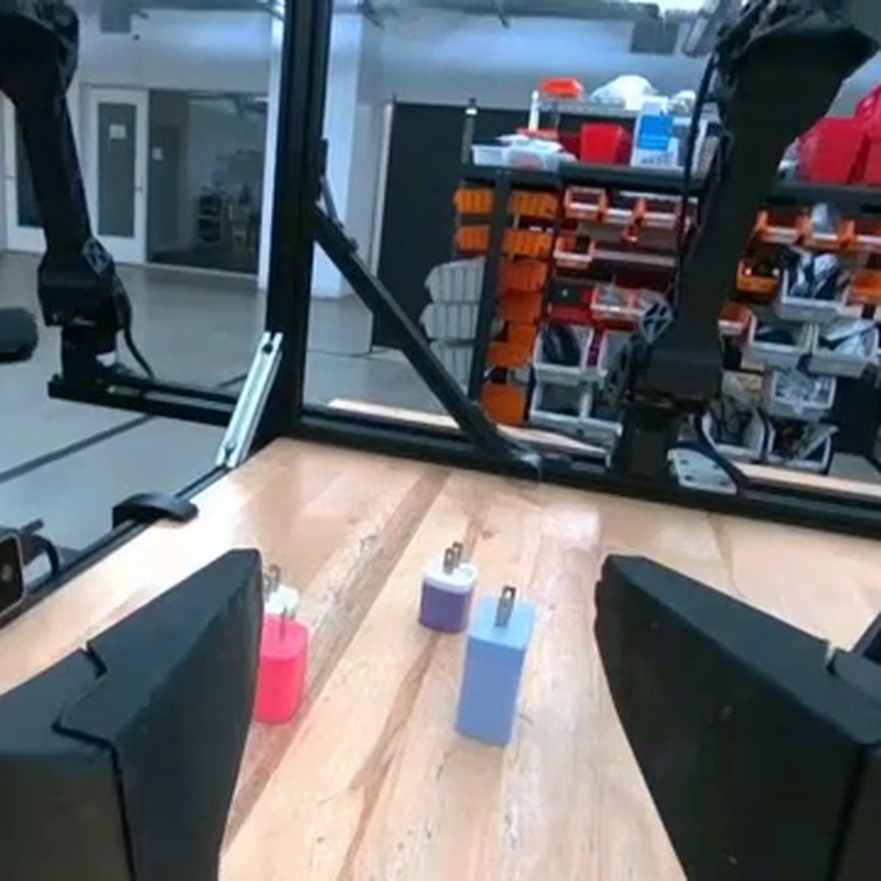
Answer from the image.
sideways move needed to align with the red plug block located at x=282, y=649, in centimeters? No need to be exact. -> Left: 4 centimeters.
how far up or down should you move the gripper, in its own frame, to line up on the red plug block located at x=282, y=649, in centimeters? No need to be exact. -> Down: 17 centimeters.
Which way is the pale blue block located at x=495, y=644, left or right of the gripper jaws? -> Right.
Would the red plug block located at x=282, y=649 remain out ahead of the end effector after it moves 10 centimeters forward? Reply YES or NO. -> YES.
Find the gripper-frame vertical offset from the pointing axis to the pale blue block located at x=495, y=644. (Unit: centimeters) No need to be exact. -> Down: 16 centimeters.
